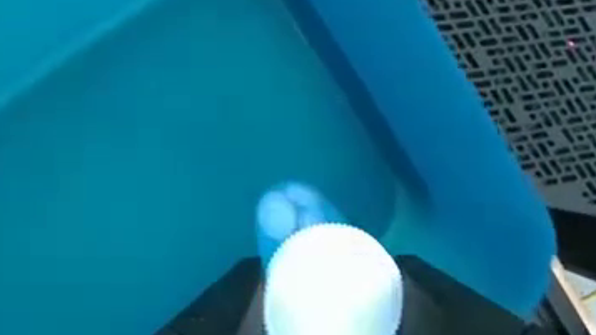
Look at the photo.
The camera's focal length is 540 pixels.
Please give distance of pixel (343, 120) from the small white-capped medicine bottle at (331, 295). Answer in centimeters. 9.2
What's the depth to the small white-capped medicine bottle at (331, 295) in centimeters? 9.5
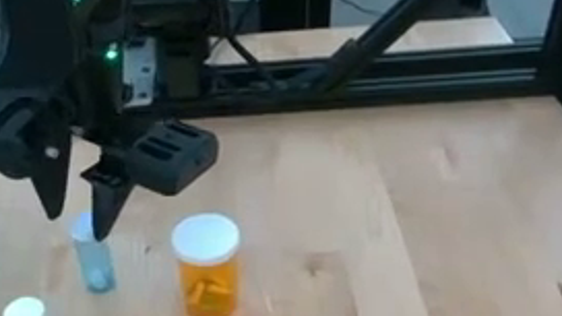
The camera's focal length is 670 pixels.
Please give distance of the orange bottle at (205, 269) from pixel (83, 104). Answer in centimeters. 13.5
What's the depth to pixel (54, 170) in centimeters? 43.9
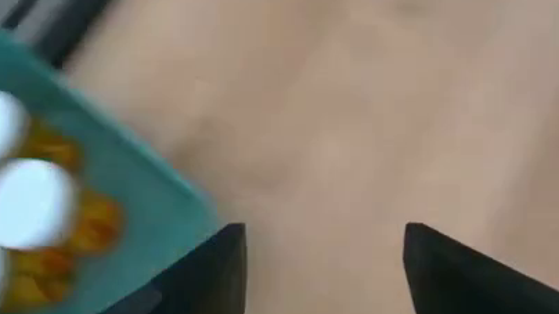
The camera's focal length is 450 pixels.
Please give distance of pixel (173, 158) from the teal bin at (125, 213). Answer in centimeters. 4.5
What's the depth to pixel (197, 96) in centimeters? 29.8
